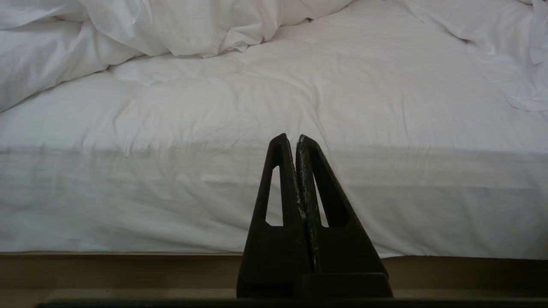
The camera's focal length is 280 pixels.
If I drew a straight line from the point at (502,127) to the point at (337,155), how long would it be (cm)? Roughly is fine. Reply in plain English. In the real scene, the point at (502,127) and the point at (337,155) are separated by 26 centimetres, point to point.
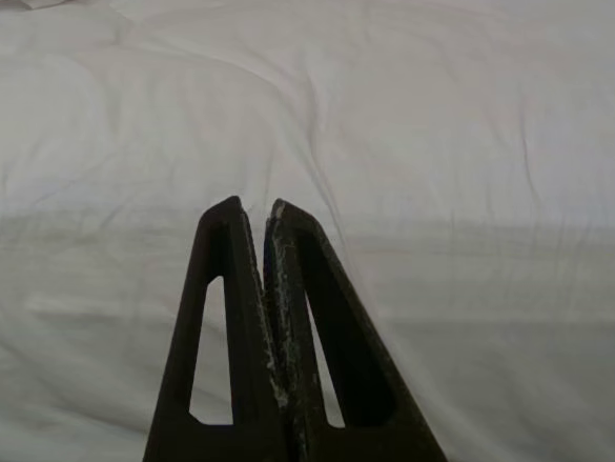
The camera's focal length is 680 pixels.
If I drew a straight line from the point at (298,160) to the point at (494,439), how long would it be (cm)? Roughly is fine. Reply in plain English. In the real scene, the point at (298,160) and the point at (494,439) are separated by 23 centimetres, point to point.
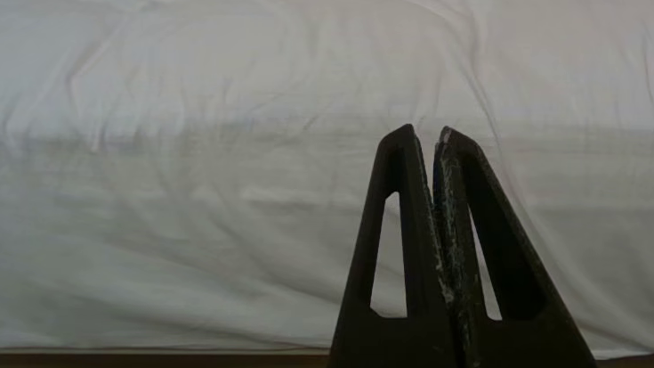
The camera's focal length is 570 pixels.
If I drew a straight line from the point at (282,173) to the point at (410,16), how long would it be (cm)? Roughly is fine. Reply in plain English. In the real scene, the point at (282,173) and the point at (410,16) are separated by 17 centimetres, point to point.
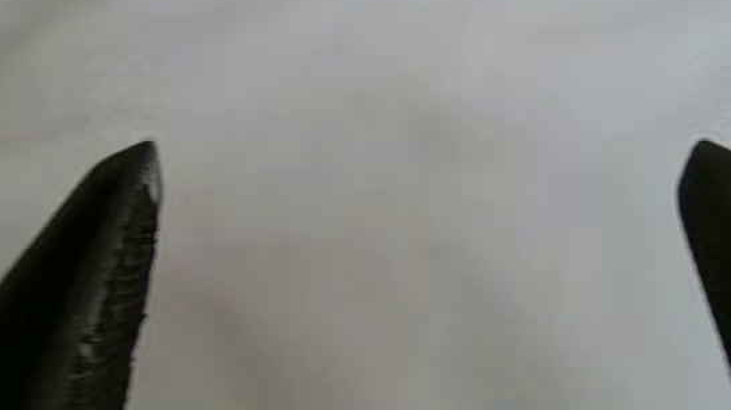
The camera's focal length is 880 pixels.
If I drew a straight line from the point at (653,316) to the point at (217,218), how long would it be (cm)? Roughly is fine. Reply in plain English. In the real scene, the point at (653,316) and the point at (217,218) are separated by 12 centimetres, point to point.
